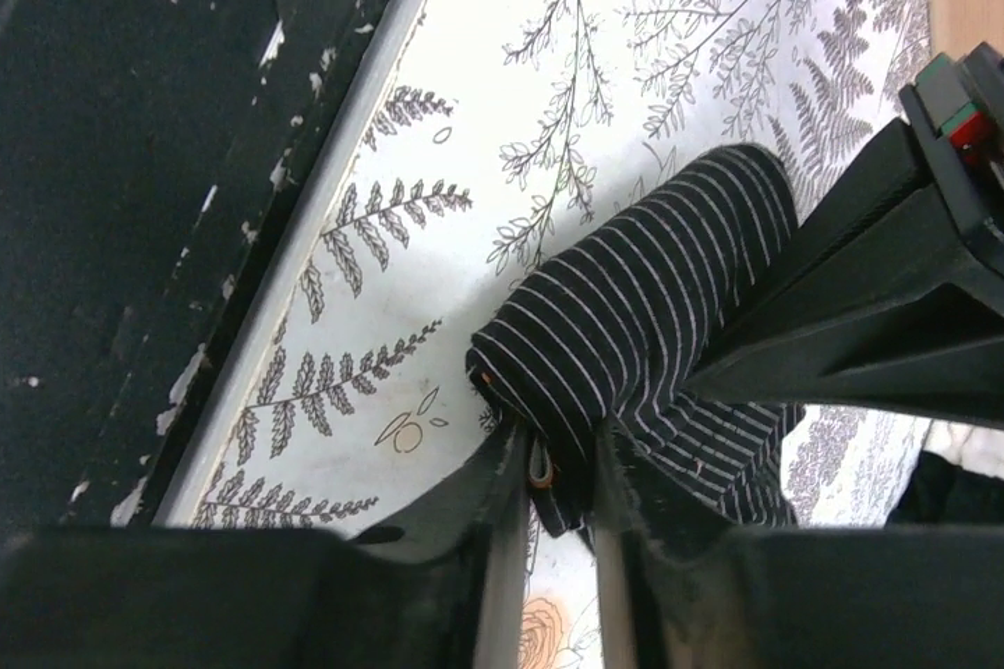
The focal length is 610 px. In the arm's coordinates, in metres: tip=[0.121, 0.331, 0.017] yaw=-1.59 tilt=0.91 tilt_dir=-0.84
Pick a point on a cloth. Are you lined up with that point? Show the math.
Cloth: pixel (594, 337)
Where the gripper would land if it went straight down: (558, 415)
Gap right in the picture ≈ 0.005 m
Gap up in the picture ≈ 0.021 m
Picture right, in the arm's axes = (cos(yaw), sin(yaw)) = (cos(-1.59), sin(-1.59)) = (-0.019, -1.000)
Picture up, in the arm's axes = (-sin(yaw), cos(yaw)) = (1.000, -0.019)
Move = gap right * picture right + gap up * picture up = 0.005 * (-0.019, -1.000) + 0.021 * (1.000, -0.019) = (0.021, -0.005) m
Goal = tip + move = (0.121, 0.331) + (0.021, -0.005) = (0.142, 0.326) m
Length of the move = sqrt(0.021^2 + (-0.005)^2) = 0.022 m
Lined up (within 0.02 m)? 0.022 >= 0.02, so no
